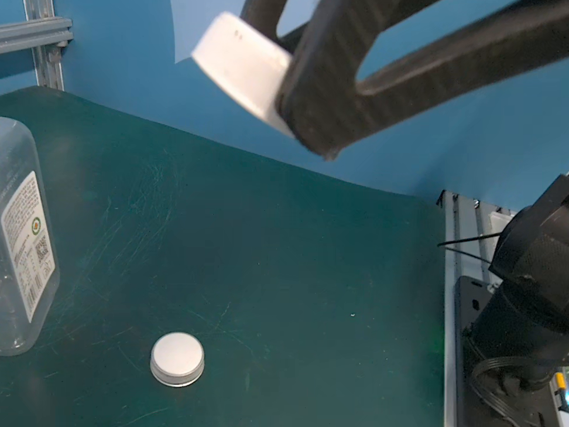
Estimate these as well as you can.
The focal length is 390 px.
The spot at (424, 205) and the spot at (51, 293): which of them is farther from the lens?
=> spot at (424, 205)
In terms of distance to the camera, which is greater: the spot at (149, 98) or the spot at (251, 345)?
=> spot at (149, 98)
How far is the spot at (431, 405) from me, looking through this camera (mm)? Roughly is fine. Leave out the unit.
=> 299
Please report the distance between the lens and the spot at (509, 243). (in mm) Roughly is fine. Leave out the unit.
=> 292
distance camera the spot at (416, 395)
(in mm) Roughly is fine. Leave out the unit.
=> 303
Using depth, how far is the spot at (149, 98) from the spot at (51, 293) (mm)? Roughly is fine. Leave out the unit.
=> 447
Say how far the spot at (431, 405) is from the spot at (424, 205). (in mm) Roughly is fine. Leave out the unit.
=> 299
